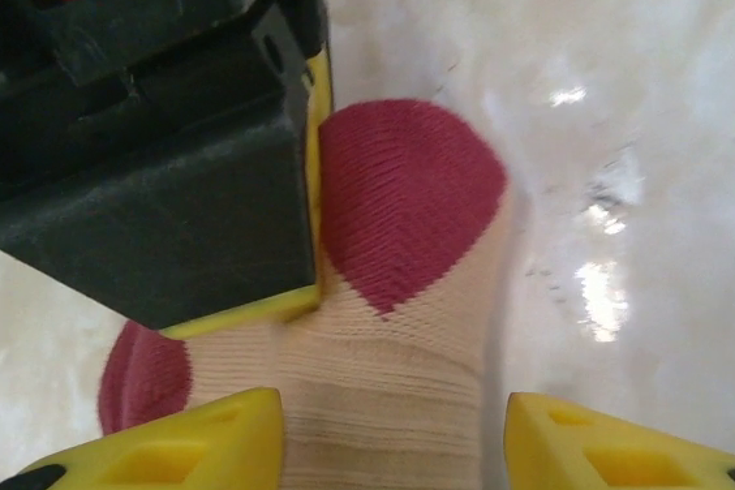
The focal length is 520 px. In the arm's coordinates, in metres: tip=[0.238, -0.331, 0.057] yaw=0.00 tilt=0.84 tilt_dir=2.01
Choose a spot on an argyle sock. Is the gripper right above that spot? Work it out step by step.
Argyle sock: pixel (377, 374)
Where the gripper would land: (412, 414)
Error right in the picture: about -0.006 m
Error up in the picture: about 0.007 m
Picture right, in the arm's axes = (cos(yaw), sin(yaw)) = (cos(0.00), sin(0.00)) = (1.000, 0.000)
Picture up, in the arm's axes = (-sin(yaw), cos(yaw)) = (0.000, 1.000)
Move = error right * picture right + error up * picture up = -0.006 * (1.000, 0.000) + 0.007 * (0.000, 1.000) = (-0.006, 0.007) m
Target = tip + move = (0.238, -0.331) + (-0.006, 0.007) = (0.232, -0.324) m
Distance to move = sqrt((-0.006)^2 + 0.007^2) = 0.009 m
Lined up (within 0.02 m)? 0.009 < 0.02, so yes
